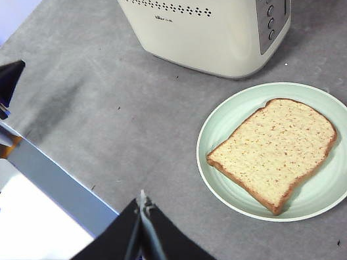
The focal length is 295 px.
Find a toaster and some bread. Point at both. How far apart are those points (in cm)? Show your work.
Toaster: at (202, 25), depth ≈ 39.1 cm
Bread: at (274, 151), depth ≈ 38.3 cm
Offset across the image ≈ 18.9 cm
Depth offset = 39.1 - 38.3 = 0.8 cm
Distance = sqrt(offset across the image^2 + depth offset^2) = sqrt(18.9^2 + 0.8^2) = 18.9 cm
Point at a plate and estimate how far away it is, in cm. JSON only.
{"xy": [219, 123], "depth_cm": 44.2}
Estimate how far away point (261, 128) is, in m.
0.41
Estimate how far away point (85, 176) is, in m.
0.51
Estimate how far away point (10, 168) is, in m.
0.59
